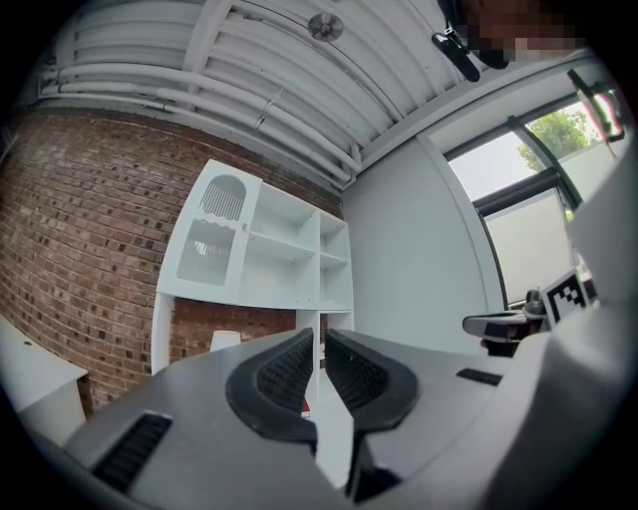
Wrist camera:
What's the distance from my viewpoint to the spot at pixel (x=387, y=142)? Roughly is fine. Along the camera's viewing axis, the spot at pixel (x=387, y=142) is 50 in out.
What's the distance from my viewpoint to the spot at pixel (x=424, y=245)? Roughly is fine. Along the camera's viewing axis, the spot at pixel (x=424, y=245) is 38 in out.
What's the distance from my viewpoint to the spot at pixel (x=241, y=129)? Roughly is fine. Along the camera's viewing axis, the spot at pixel (x=241, y=129) is 38 in out.
